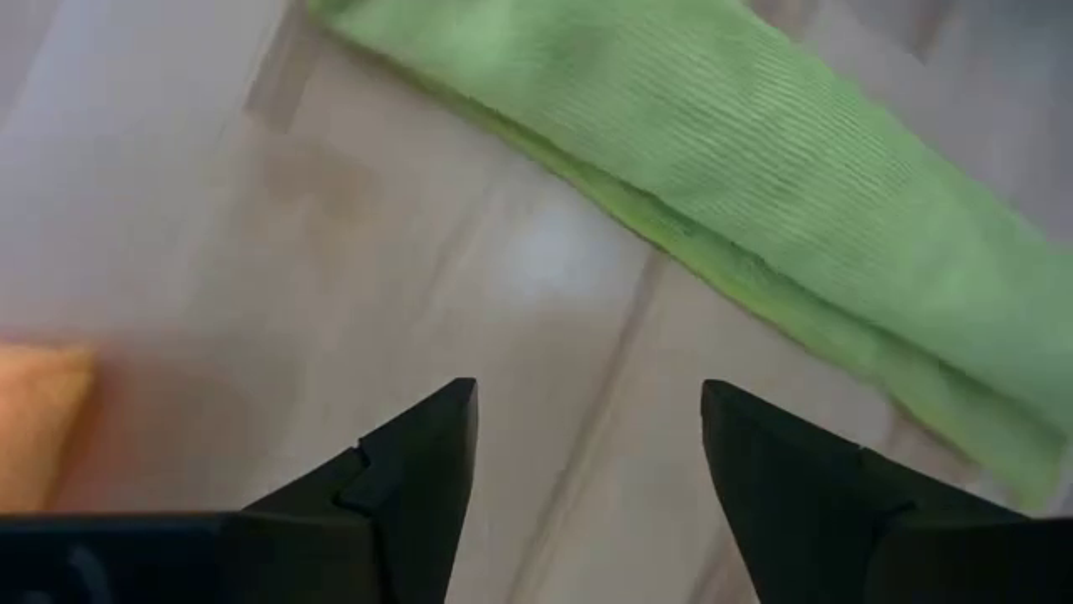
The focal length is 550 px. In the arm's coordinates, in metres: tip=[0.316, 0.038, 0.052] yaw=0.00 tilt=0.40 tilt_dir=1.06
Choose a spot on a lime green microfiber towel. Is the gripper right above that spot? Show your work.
Lime green microfiber towel: at (731, 150)
Where the gripper would land: (542, 372)
Error right in the image ≈ 0.046 m
Error up in the image ≈ 0.060 m
Image right, in the arm's axes = (cos(yaw), sin(yaw)) = (cos(0.00), sin(0.00)) = (1.000, 0.000)
Image up, in the arm's axes = (-sin(yaw), cos(yaw)) = (0.000, 1.000)
Move = error right × image right + error up × image up = 0.046 × (1.000, 0.000) + 0.060 × (0.000, 1.000) = (0.046, 0.060) m
Goal = tip + move = (0.316, 0.038) + (0.046, 0.060) = (0.362, 0.098) m
Distance to move = √(0.046² + 0.060²) = 0.076 m
Lined up (within 0.02 m)? 0.076 ≥ 0.02, so no
